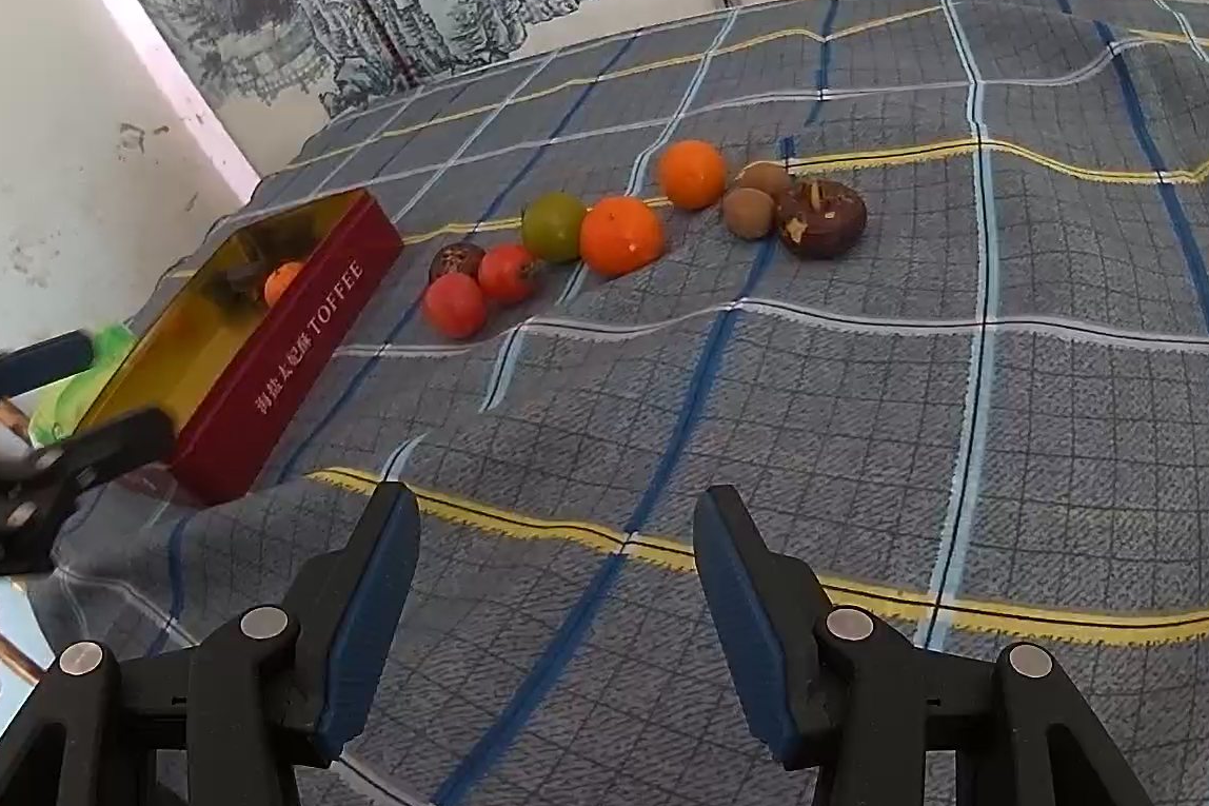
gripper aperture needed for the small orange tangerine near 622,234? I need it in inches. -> The estimated width of the small orange tangerine near 622,234 is 1.6 inches.
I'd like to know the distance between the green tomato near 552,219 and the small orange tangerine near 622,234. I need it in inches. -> The estimated distance from the small orange tangerine near 622,234 to the green tomato near 552,219 is 1.9 inches.
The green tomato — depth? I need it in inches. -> Looking through the camera, the green tomato is about 13.0 inches away.
